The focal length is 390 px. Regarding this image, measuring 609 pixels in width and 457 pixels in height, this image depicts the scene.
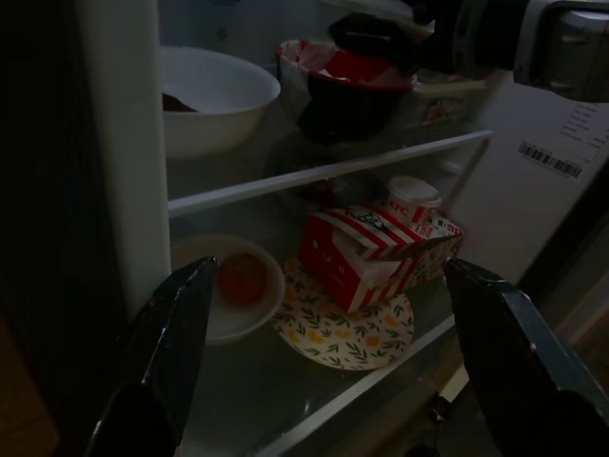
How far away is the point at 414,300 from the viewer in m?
0.434

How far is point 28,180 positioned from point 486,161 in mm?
423

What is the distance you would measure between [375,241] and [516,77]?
183 mm

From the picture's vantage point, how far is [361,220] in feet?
1.259

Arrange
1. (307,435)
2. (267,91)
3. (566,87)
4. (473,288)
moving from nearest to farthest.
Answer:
(473,288) → (566,87) → (267,91) → (307,435)

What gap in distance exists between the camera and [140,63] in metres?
0.072

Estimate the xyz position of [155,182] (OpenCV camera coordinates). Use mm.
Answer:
(-34, -10, 84)

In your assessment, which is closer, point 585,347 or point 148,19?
point 148,19

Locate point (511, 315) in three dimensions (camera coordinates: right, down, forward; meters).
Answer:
(0.039, 0.017, 0.074)

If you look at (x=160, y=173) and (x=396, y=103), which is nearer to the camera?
(x=160, y=173)

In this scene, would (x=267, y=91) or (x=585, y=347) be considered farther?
(x=585, y=347)

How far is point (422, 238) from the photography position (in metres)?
0.387

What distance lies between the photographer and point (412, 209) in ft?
1.303

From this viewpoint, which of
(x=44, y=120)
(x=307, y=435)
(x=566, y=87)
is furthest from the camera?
(x=307, y=435)

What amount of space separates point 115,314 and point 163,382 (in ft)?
0.075

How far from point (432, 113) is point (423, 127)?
0.54 inches

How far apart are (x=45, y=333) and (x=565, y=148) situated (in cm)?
41.5

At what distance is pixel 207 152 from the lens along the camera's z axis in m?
0.216

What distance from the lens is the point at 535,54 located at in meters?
0.190

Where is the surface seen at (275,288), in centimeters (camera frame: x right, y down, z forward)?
(-3.1, 5.5, 35.5)

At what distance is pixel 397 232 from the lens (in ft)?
1.250

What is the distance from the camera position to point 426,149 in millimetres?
348

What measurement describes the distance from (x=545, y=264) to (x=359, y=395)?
231 mm
